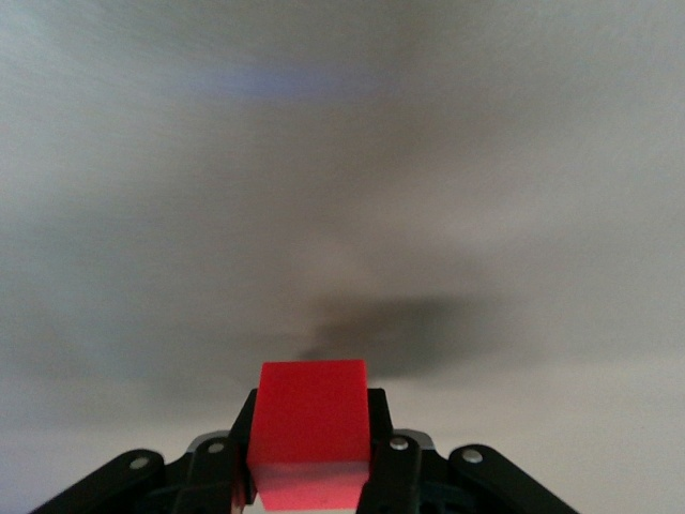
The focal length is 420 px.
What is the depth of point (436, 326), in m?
0.149
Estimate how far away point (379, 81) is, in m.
0.103
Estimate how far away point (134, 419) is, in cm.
21.0
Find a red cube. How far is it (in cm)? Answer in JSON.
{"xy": [310, 423], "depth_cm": 12.5}
